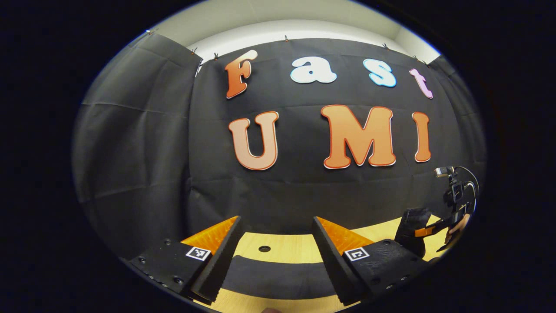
Estimate the true distance between the surface at [296, 116] and the surface at [358, 228]. [inches] No need to be exact. Tell me briefly.

About 29 inches apart.

Please compute the straight-line distance between the surface at [211, 84] and the surface at [294, 189]. [inches] No need to be exact. Tell me briefly.

I'd say 35 inches.

Quick one: depth of the surface at [296, 116], in inches? No need to be exact. Tell me briefly.

That's 24 inches.

The surface at [312, 180] from the surface at [203, 105], distance, in inches? No need to be exact. Tell me briefly.

roughly 31 inches

i need the depth for the surface at [294, 189]
[inches] No need to be exact. Tell me briefly.

Roughly 25 inches.

how far away is the surface at [274, 214] from the camera in this shot
[inches] No need to be exact. Tell me briefly.

I'd estimate 27 inches.

Find the depth of the surface at [211, 84]. [inches] No need to be exact. Tell me briefly.

Depth: 28 inches.

How much distance separates the camera from the surface at [312, 180], in inches? No need to be exact. Tell me briefly.

The surface at [312, 180] sits about 24 inches away.

